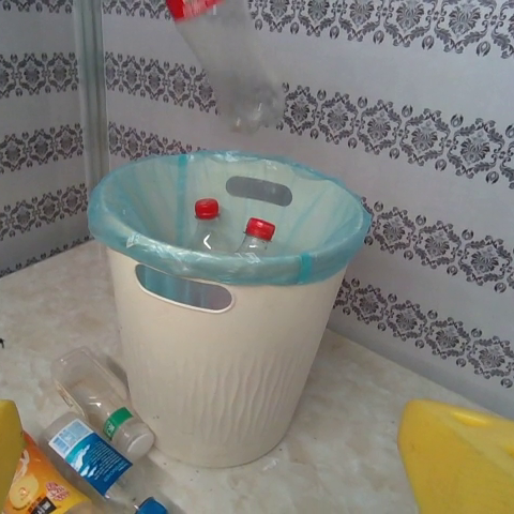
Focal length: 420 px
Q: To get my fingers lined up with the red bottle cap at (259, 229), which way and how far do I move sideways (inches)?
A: 2.1 inches to the right.
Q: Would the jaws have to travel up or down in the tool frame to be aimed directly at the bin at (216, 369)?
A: Down.
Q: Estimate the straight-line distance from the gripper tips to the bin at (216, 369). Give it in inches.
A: 12.1 inches.
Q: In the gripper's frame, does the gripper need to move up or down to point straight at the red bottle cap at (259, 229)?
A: Down.
